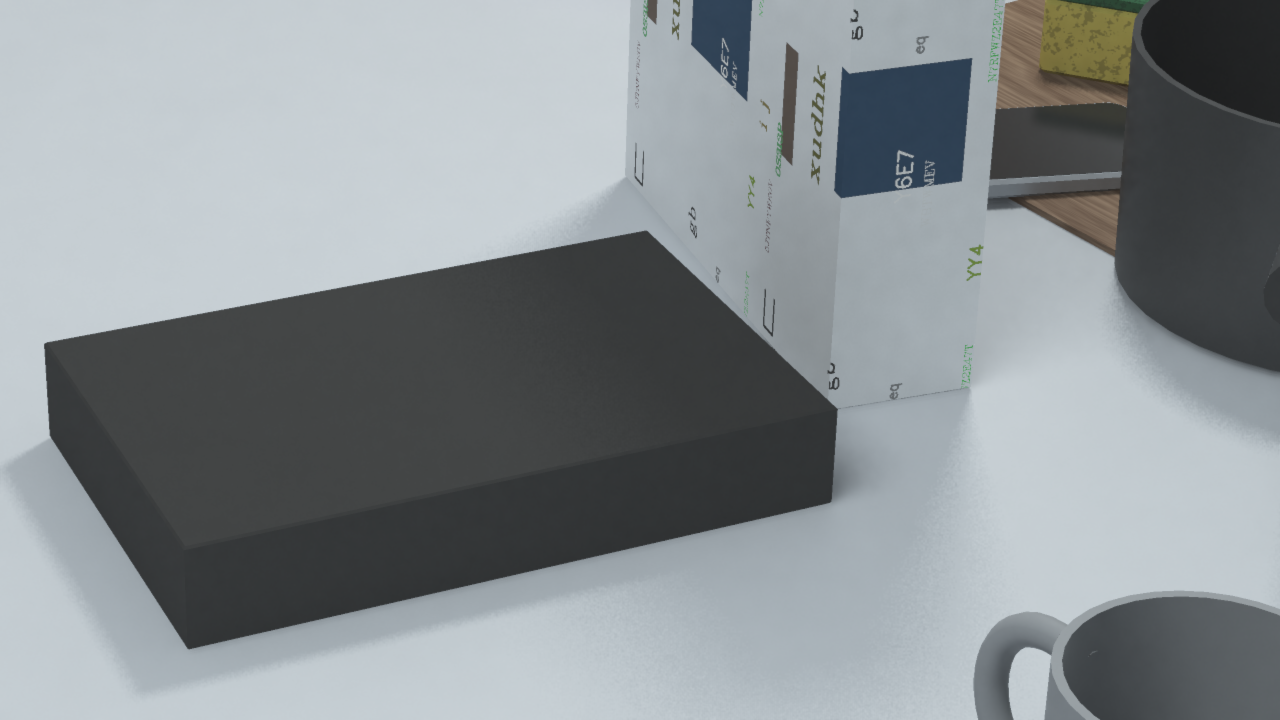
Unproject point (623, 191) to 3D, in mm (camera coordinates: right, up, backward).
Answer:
(-7, 67, -1324)

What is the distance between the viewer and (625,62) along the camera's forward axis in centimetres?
143.8

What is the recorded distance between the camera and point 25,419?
3.770 feet

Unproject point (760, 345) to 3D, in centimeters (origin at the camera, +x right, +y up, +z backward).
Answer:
(4.1, 0.5, -113.4)

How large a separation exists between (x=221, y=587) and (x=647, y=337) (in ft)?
0.628

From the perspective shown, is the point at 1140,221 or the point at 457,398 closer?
the point at 457,398

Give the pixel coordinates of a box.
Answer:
[430, 433]

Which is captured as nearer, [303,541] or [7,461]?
[303,541]

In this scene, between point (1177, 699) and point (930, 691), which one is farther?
point (930, 691)

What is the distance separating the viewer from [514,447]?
42.03 inches

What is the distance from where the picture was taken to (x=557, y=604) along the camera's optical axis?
3.463 feet

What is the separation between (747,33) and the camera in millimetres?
1190

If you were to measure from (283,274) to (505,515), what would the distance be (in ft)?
0.755

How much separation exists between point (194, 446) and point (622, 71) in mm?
420

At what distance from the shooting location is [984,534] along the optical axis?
3.612 ft

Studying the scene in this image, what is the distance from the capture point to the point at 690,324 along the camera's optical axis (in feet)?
3.759

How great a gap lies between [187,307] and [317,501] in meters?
0.212

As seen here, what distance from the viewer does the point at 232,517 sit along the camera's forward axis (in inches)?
40.33
